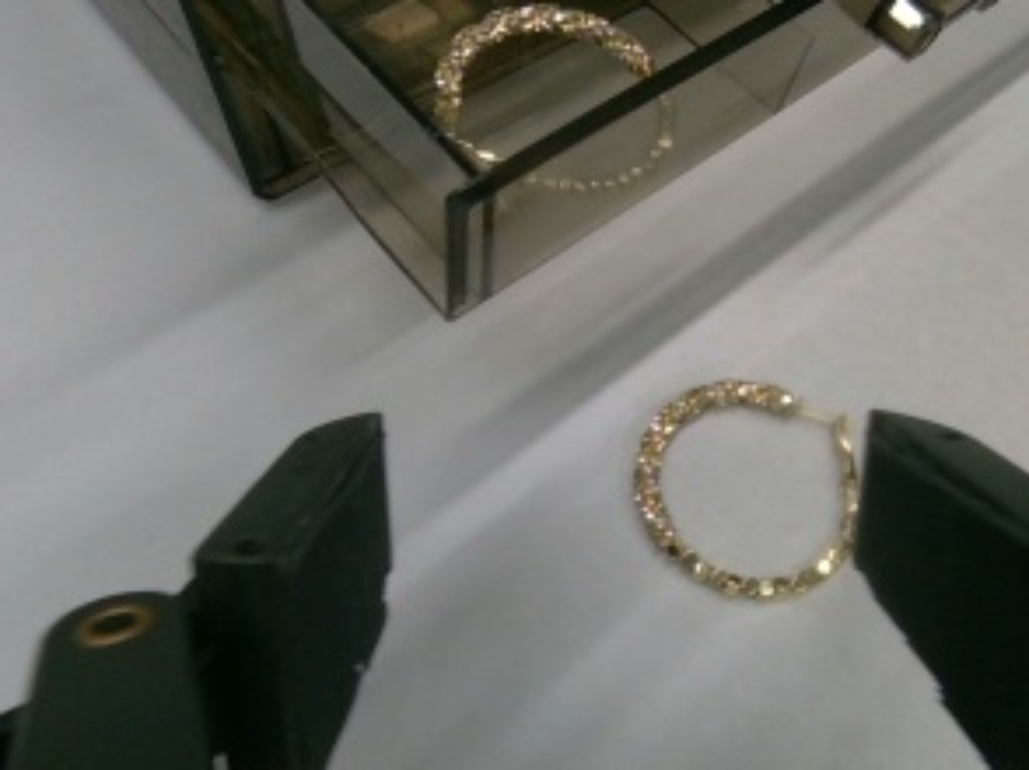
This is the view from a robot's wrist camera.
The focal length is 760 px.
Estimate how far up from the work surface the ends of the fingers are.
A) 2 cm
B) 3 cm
B

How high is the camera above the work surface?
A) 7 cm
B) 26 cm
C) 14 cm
C

